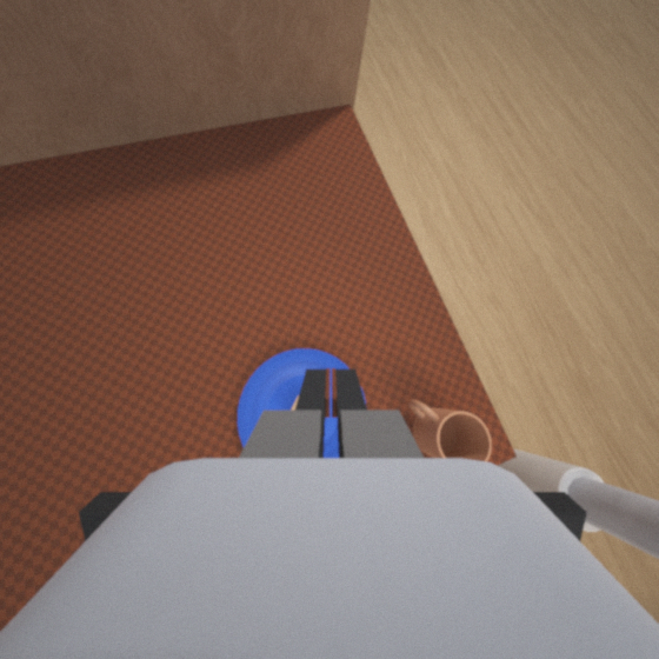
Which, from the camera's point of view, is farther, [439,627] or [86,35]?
[86,35]

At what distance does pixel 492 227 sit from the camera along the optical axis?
141.2 cm

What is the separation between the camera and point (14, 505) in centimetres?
35.0

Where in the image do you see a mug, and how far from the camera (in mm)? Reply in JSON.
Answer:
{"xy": [453, 433], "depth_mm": 417}

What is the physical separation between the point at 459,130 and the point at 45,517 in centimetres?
230.5

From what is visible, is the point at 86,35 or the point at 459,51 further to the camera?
the point at 459,51

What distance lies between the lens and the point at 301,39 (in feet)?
1.485

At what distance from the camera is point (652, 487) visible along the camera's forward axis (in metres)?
1.127

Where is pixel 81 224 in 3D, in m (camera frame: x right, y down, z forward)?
(-0.457, -0.194, 0.462)

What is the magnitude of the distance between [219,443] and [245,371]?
0.377 ft

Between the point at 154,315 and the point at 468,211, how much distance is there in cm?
162.0

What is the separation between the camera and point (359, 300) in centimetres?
46.7

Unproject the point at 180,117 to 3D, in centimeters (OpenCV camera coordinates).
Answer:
(-29.8, -42.5, 50.1)

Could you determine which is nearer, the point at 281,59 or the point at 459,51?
the point at 281,59

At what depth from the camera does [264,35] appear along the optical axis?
43.2cm

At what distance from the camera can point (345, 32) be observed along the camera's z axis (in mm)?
464

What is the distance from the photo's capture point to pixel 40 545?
0.342 metres

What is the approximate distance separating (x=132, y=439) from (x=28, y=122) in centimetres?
57.5
